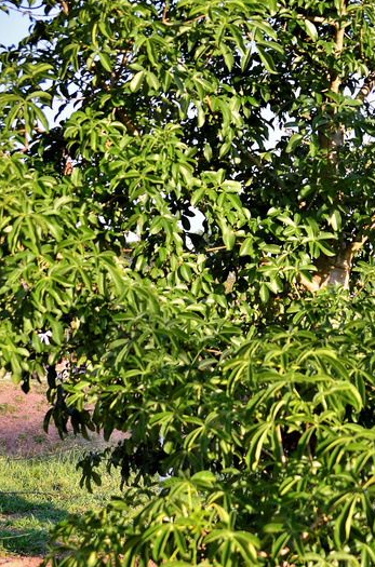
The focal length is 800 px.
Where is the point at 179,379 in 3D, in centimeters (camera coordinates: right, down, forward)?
(-2, 31, 259)

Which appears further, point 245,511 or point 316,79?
point 316,79

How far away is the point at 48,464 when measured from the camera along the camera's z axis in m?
12.7

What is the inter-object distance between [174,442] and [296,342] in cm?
54

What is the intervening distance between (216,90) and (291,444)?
70.3 inches

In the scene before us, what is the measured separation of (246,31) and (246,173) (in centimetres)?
81

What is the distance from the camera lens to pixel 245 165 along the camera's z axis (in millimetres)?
3948

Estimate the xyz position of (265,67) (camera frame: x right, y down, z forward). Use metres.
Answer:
(0.35, -0.96, 3.54)

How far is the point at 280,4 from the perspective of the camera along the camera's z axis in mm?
3934

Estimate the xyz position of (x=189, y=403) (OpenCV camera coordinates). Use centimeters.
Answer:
(1, 38, 251)

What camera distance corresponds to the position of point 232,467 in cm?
265

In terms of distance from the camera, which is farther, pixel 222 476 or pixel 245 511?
pixel 222 476

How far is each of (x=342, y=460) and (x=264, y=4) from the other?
199 cm

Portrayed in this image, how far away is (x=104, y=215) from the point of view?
3535 millimetres

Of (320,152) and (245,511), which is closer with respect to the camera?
(245,511)

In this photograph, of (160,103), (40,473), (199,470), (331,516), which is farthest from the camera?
(40,473)

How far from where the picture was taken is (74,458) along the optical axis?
13.7 metres

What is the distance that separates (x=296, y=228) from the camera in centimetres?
337

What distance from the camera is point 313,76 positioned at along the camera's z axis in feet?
12.9

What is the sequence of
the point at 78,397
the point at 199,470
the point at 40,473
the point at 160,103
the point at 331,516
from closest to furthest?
the point at 331,516
the point at 199,470
the point at 78,397
the point at 160,103
the point at 40,473

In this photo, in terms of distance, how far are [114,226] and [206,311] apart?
66cm

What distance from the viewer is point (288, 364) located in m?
2.39

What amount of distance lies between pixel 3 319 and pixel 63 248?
39cm
